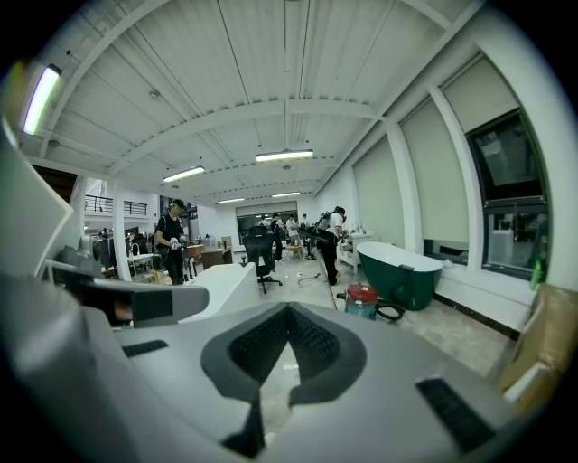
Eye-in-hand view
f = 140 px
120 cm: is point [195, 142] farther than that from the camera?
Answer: yes
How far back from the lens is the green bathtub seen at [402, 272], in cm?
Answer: That's 121.2 cm.
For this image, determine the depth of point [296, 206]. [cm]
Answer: Depth: 508.1 cm.
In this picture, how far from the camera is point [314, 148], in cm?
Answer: About 295.8 cm from the camera.
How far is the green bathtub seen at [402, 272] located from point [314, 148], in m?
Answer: It comes to 3.083 m.
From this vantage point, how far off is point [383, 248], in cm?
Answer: 200.3 cm, roughly.
